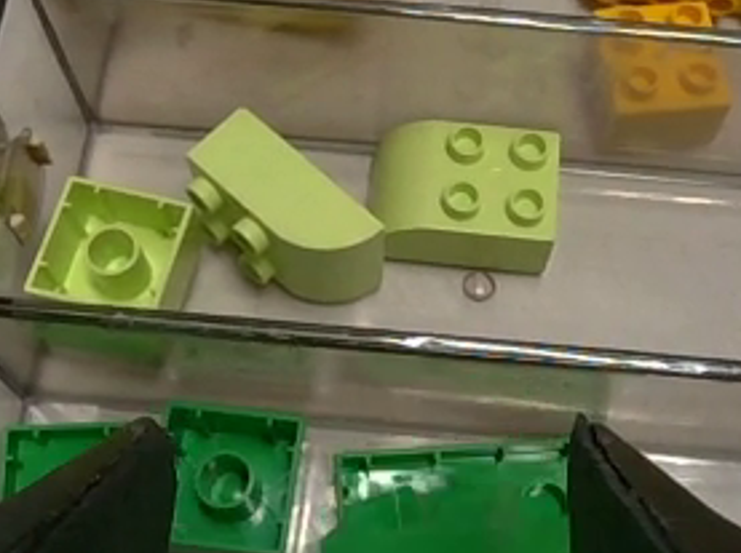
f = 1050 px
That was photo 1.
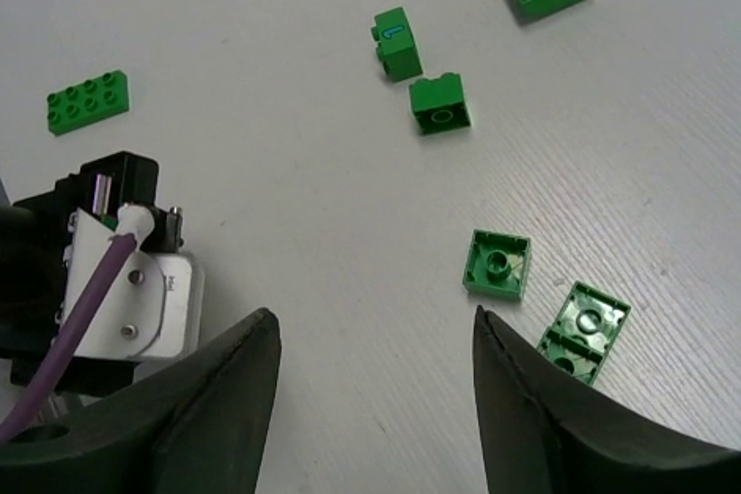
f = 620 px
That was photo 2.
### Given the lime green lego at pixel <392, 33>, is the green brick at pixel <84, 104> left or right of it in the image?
left

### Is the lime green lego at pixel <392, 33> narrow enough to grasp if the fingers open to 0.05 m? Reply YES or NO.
YES

